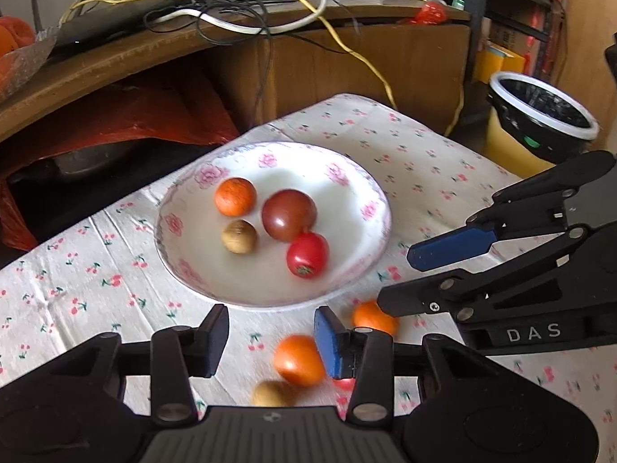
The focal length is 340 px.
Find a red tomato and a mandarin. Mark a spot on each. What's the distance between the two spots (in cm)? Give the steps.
Red tomato: at (307, 255), depth: about 22.2 cm
Mandarin: at (235, 196), depth: about 26.7 cm
Offset in the image plane: about 6.9 cm
Depth offset = 26.7 - 22.2 = 4.5 cm
Straight-line distance = sqrt(offset in the image plane^2 + depth offset^2) = sqrt(6.9^2 + 4.5^2) = 8.2 cm
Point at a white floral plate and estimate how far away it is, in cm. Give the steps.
Position in the image: (352, 206)
Edges: (155, 225), (390, 225)
Apparent size = 390 - 155 = 235 px
Real size: about 17.5 cm
Distance from the camera = focal length * real size / apparent size = 340 * 17.5 / 235 = 25.3 cm
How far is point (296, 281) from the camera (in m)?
0.232
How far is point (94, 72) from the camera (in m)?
0.246
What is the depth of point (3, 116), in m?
0.207
